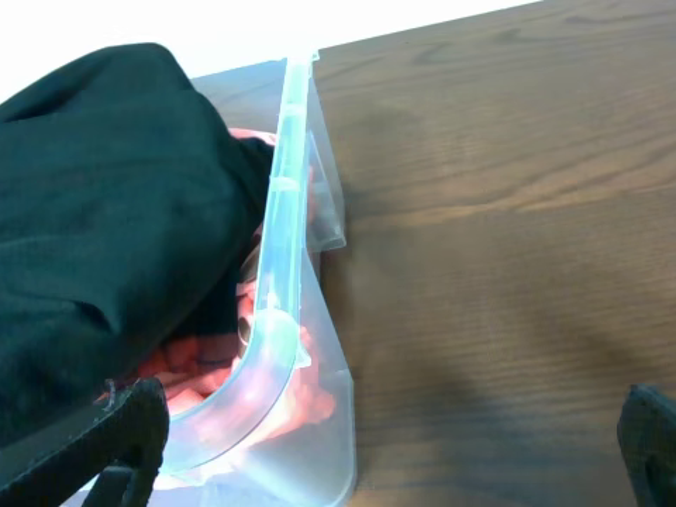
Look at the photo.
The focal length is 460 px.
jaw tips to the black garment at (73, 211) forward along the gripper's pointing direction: 3.4 inches
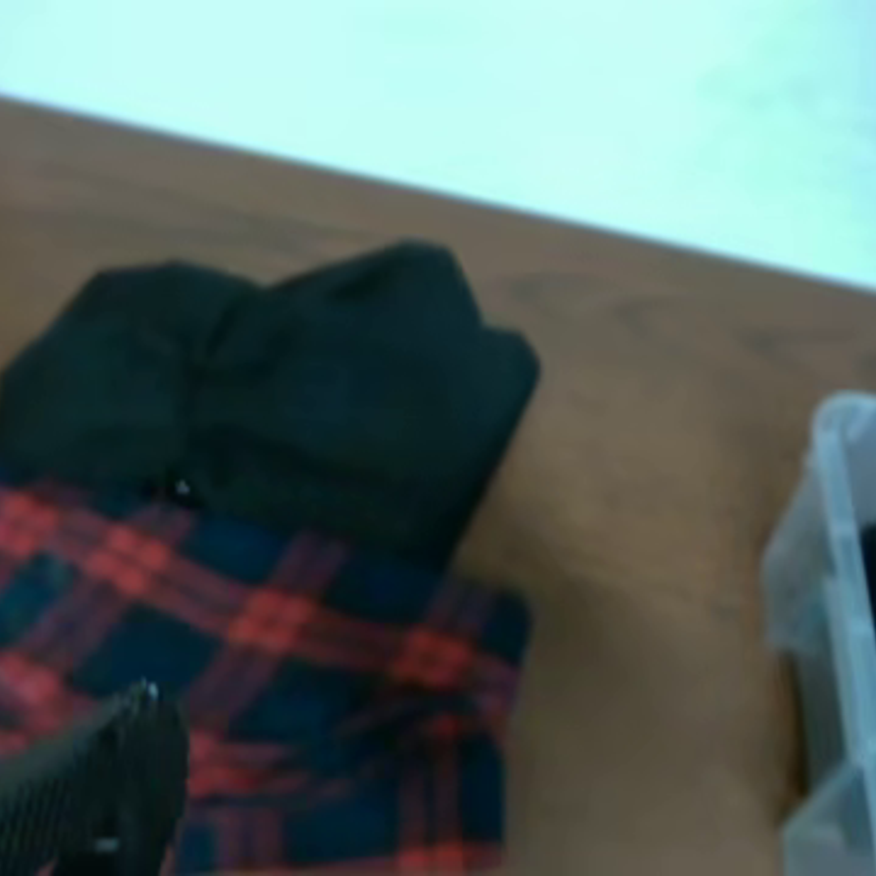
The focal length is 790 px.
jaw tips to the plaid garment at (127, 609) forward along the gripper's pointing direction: 9.3 inches
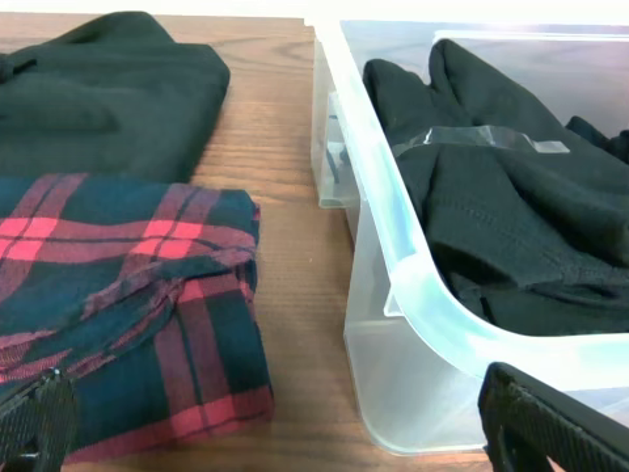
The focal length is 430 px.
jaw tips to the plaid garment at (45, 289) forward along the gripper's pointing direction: 4.0 inches
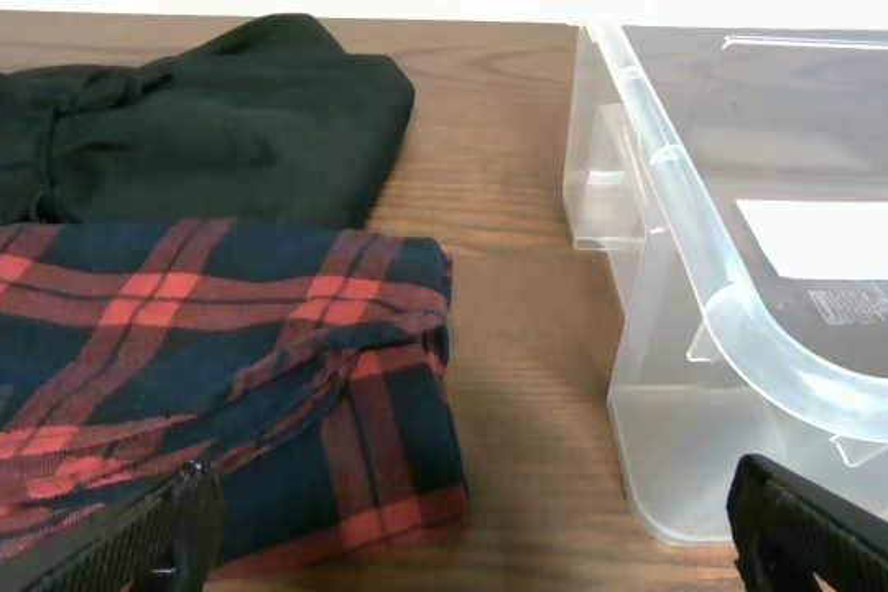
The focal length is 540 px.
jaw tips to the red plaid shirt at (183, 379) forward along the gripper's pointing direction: 3.7 inches
